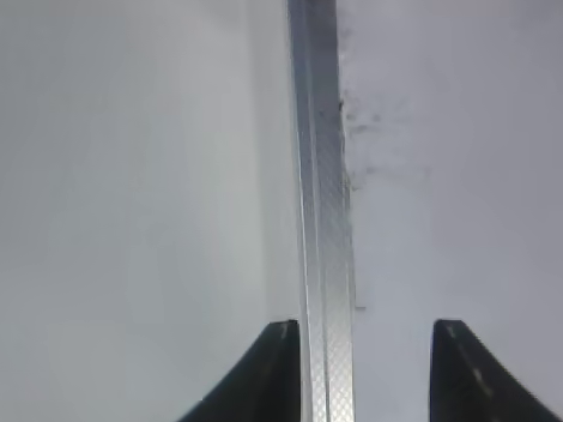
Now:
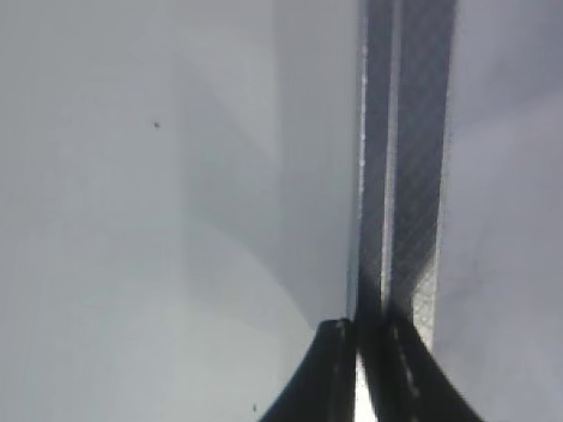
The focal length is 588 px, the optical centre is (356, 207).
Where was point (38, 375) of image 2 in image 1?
[84, 52]
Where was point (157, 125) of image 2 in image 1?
out of view
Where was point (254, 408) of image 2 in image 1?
[221, 73]
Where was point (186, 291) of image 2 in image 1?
out of view
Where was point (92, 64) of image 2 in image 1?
out of view
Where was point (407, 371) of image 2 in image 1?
on the gripper
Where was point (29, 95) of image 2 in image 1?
out of view
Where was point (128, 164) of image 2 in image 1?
out of view
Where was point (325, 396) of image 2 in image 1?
on the gripper
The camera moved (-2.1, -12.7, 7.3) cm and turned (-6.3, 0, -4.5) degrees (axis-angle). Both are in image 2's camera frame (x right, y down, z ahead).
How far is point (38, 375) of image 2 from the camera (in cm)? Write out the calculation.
In image 1: (84, 52)
Lens distortion: small
With the camera's turn undone = (84, 52) rotated by (6.3, 0, 4.5) degrees = (90, -42)
Disparity in y = -42 − 375 = -417 px
Pixels from centre = -42 − 207 = -249 px
Depth = (focal length × move down − pixels from centre × move ahead) ÷ disparity = (588 × (-12.7) − (-249) × 7.3) ÷ (-417) = (-7467.6 − (-1817.7)) ÷ (-417) = -5649.9 ÷ (-417) = 13.5 cm
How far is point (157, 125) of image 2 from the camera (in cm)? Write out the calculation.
In image 1: out of view, so can't triangulate
Depth by eye ≈ 12.3 cm
